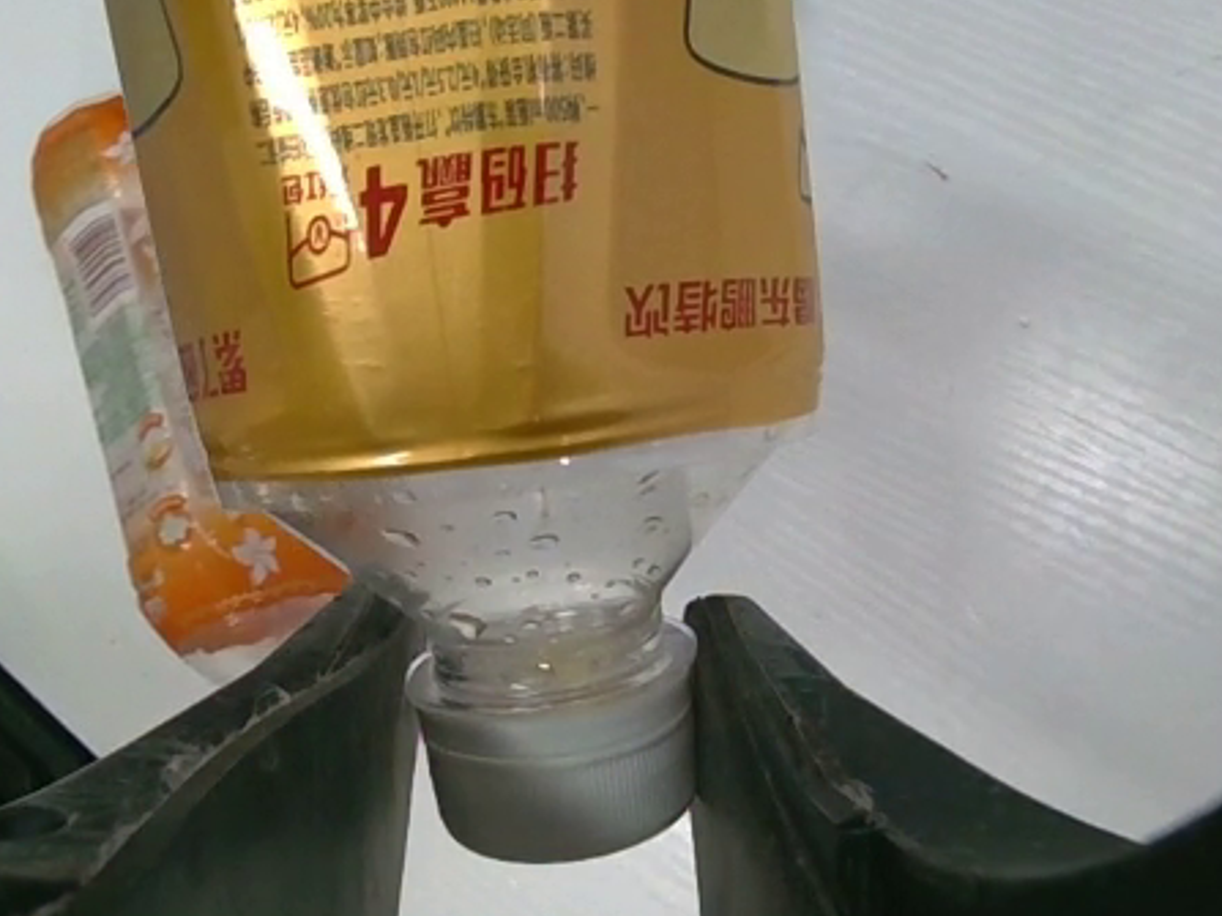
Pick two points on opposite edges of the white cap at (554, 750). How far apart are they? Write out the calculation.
Actual size ≈ 2.6 cm
Opposite edges: (431, 766), (691, 733)
Size in pixels = √((691 − 431)² + (766 − 733)²) = 262 px
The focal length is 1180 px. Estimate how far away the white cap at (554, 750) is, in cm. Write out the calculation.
Depth = focal length × actual size ÷ size in pixels = 1180 × 2.6 ÷ 262 = 11.7 cm
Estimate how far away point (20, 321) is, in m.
0.457
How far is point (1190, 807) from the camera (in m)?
0.285
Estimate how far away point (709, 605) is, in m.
0.132
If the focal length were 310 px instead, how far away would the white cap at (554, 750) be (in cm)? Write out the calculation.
Depth = focal length × actual size ÷ size in pixels = 310 × 2.6 ÷ 262 = 3.1 cm
